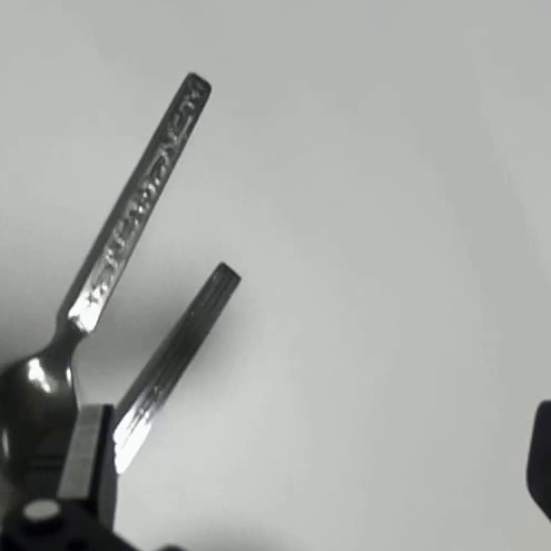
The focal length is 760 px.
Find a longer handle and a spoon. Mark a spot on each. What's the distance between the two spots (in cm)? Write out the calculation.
Longer handle: pixel (105, 264), depth ≈ 20.7 cm
Spoon: pixel (26, 411), depth ≈ 19.1 cm
Difference in the image plane ≈ 4.3 cm
Depth difference = 20.7 - 19.1 = 1.6 cm
Total distance = √(difference in the image plane² + depth difference²) = √(4.3² + 1.6²) = 4.6 cm
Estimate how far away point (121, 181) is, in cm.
20.9
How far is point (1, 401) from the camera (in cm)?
19.1
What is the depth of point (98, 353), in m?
0.21
